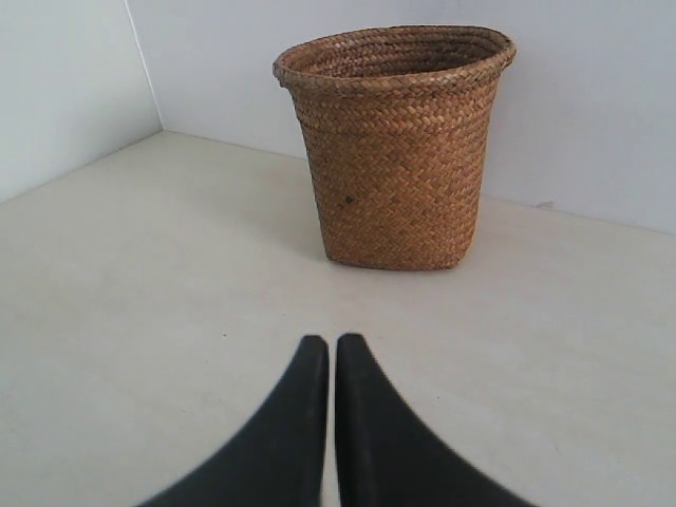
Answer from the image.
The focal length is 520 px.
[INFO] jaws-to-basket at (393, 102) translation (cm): 5.8 to the right, then 1.8 up, then 39.1 forward
